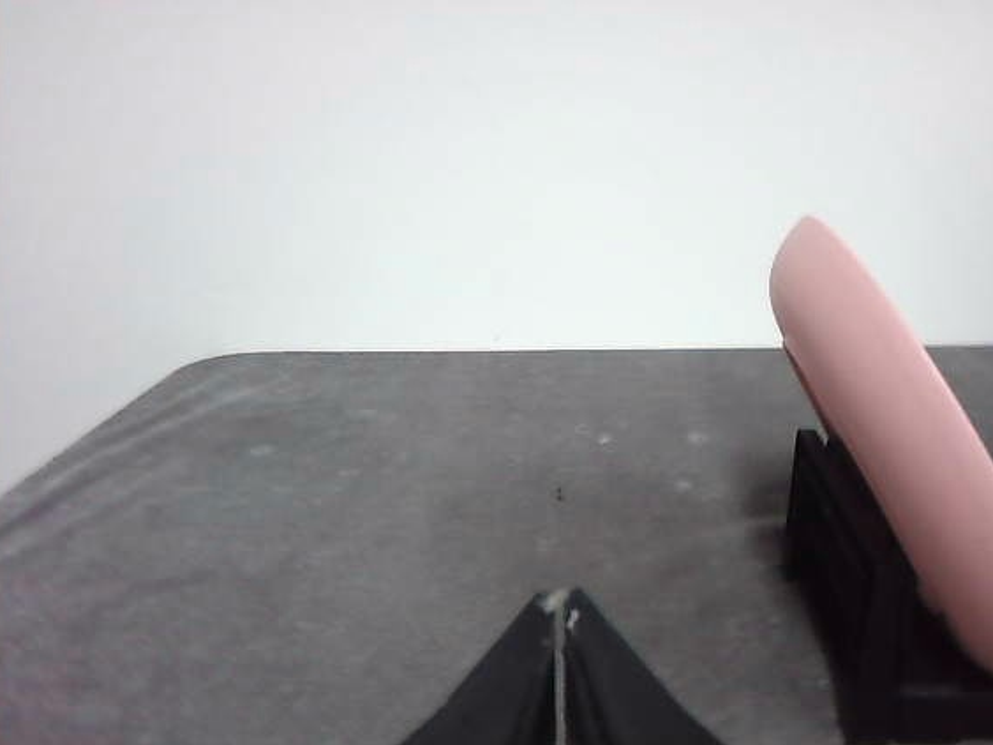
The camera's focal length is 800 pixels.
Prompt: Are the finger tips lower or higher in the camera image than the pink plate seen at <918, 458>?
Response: lower

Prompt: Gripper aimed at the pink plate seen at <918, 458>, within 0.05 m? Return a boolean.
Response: false

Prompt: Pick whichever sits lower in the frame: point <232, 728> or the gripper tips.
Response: point <232, 728>

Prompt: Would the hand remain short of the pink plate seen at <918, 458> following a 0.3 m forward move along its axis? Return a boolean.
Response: false

